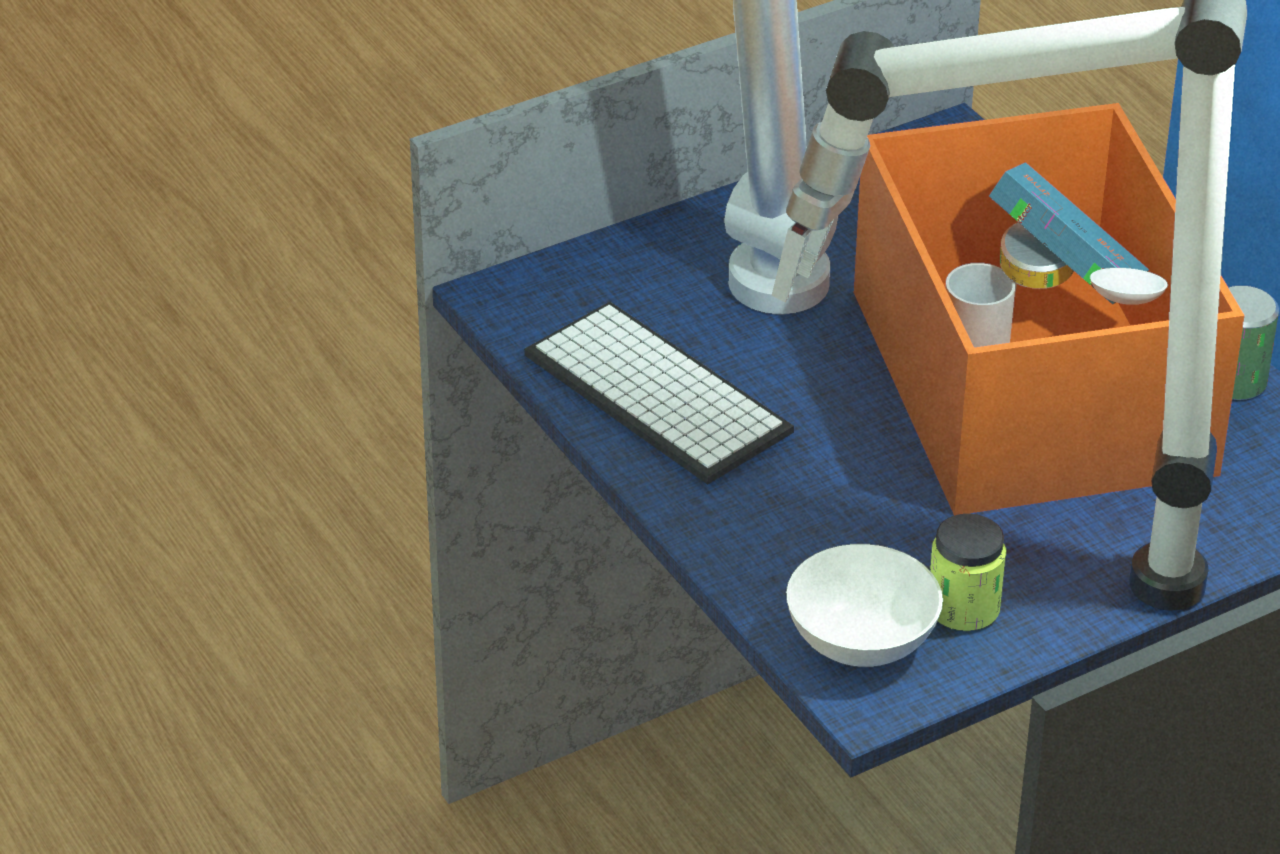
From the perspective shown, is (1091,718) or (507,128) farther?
(507,128)

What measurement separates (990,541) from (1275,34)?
1.08 m

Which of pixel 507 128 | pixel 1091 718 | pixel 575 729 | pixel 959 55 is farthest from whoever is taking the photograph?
pixel 575 729

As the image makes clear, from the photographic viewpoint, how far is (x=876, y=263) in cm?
374.2

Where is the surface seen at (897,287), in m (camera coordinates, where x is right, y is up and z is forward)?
(0.282, 0.153, 3.666)

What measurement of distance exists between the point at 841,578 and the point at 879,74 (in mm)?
574

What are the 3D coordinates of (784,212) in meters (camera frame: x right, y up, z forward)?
(0.163, 0.241, 3.760)

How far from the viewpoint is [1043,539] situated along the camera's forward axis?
3537 millimetres

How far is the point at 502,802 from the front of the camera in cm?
441.6

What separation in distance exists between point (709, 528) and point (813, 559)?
0.16 m

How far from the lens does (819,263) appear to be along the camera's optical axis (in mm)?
3849

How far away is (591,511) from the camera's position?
13.889 feet

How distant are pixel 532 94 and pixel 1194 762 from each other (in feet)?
9.38

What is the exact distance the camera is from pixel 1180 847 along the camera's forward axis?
313.0 cm

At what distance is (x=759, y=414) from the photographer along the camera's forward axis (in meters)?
3.67

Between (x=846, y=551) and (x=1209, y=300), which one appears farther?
(x=846, y=551)

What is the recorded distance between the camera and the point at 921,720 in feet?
10.92
